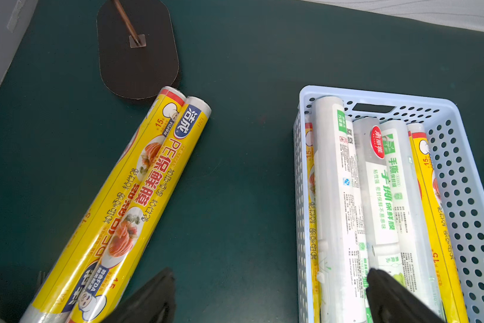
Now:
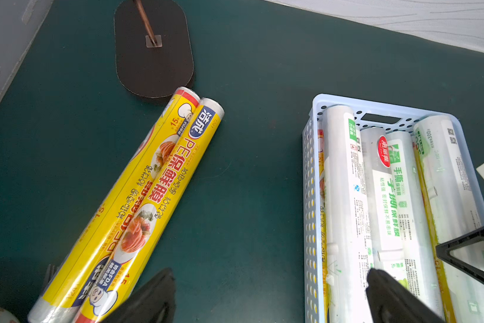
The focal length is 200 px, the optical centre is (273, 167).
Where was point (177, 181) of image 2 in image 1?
[164, 183]
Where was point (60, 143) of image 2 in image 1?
[47, 149]
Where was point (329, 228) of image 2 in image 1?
[319, 224]
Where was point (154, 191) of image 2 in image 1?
[141, 194]
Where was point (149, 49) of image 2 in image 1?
[132, 50]
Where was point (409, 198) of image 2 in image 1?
[404, 189]
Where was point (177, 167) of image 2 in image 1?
[163, 168]
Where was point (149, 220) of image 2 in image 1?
[136, 223]
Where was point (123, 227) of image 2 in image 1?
[111, 231]
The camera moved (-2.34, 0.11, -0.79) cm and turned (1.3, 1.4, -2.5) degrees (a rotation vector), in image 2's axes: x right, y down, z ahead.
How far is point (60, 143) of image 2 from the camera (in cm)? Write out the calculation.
In image 1: (47, 149)
Lens distortion: small
Without the rotation = (47, 149) rotated by (-1.3, -1.4, 2.5) degrees = (37, 143)
Disparity in x = 37 - 60 = -23 px
Pixels from centre = 37 - 273 = -236 px
Depth = (focal length * move right - pixels from centre * move ahead) / disparity = (200 * (-2.34) - (-236) * (-0.79)) / (-23) = (-468 - 186.44) / (-23) = -654.44 / (-23) = 28.5 cm
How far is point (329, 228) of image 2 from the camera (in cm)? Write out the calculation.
In image 1: (319, 224)
Lens distortion: small
Without the rotation = (319, 224) rotated by (-1.3, -1.4, 2.5) degrees = (312, 230)
Disparity in x = 312 - 329 = -17 px
Pixels from centre = 312 - 273 = 39 px
Depth = (focal length * move right - pixels from centre * move ahead) / disparity = (200 * (-2.34) - 39 * (-0.79)) / (-17) = (-468 - (-30.81)) / (-17) = -437.19 / (-17) = 25.7 cm
